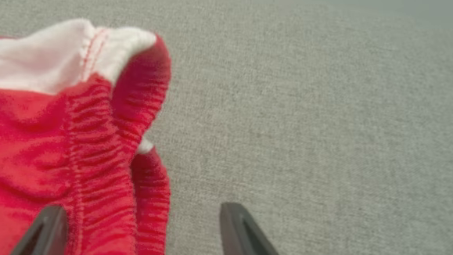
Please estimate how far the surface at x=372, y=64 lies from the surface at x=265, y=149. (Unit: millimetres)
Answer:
106 millimetres
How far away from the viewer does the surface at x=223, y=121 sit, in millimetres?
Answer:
181 millimetres
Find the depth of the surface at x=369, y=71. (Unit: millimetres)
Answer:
242 millimetres
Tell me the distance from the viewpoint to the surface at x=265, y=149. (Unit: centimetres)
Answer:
17.4 centimetres
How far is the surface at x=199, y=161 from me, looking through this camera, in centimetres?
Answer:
16.0 centimetres
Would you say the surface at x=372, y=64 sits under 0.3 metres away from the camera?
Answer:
Yes
